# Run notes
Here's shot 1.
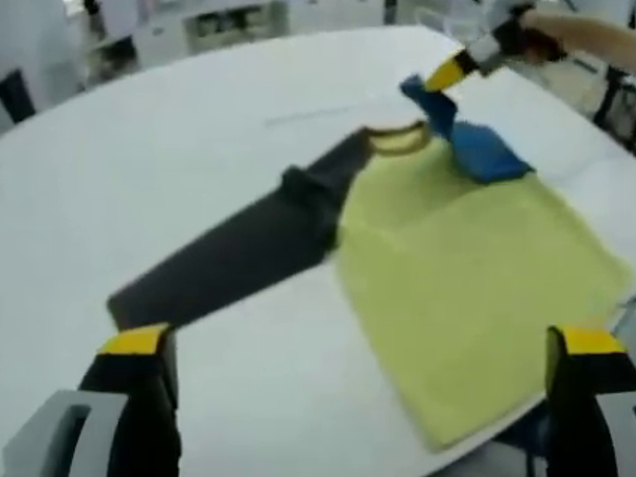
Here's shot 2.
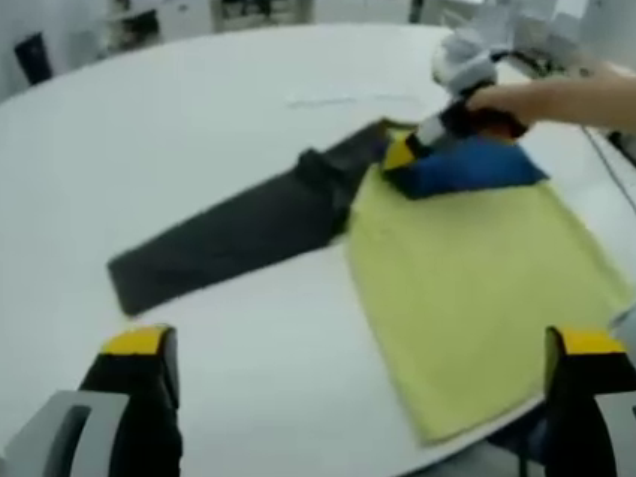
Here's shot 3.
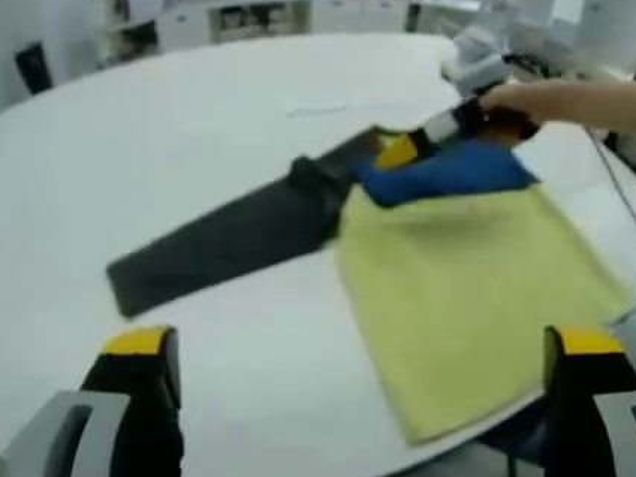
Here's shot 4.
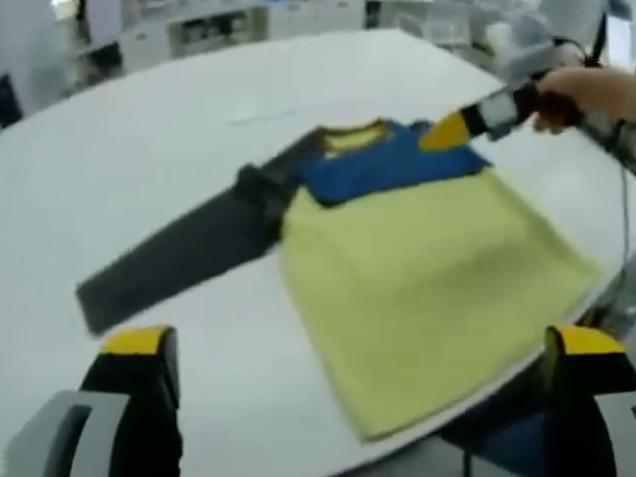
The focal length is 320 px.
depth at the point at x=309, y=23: 79.9 inches
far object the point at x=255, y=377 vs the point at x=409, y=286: the point at x=409, y=286
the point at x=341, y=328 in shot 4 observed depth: 12.0 inches
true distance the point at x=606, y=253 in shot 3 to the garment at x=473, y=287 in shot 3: 10.1 inches
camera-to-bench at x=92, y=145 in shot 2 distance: 19.3 inches
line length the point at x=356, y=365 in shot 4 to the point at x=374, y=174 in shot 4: 10.9 inches
